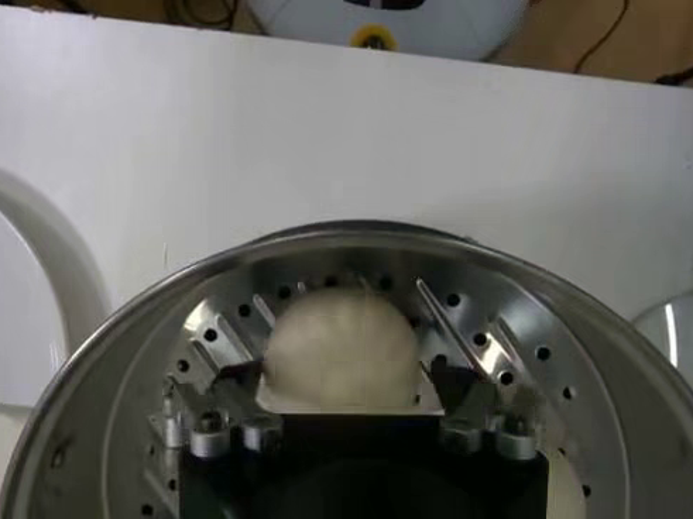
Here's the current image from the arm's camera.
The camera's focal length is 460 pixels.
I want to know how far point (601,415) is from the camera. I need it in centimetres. It's 24.1 cm away.
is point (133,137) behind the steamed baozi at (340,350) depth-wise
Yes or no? Yes
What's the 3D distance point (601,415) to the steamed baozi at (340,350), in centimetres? 13.9 cm or so.
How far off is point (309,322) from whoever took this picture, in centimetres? 23.3 cm.
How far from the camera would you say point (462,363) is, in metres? Roughly 0.242 m.
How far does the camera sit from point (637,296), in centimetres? 38.6 cm.
